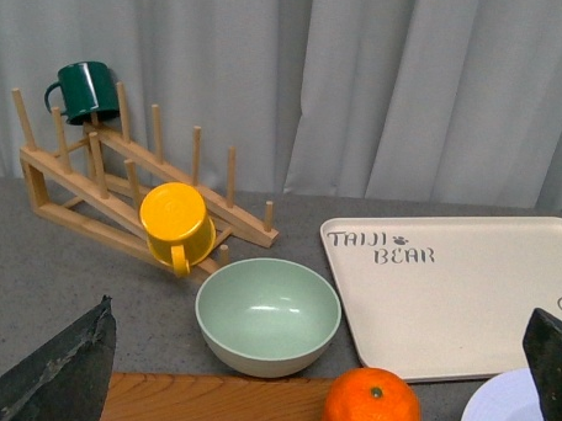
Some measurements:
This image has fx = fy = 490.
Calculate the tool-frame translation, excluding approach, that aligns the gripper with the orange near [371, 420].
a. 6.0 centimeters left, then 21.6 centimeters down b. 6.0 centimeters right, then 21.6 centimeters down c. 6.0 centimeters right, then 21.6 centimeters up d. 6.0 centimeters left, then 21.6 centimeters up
b
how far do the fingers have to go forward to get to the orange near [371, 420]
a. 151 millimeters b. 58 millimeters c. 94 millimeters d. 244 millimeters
a
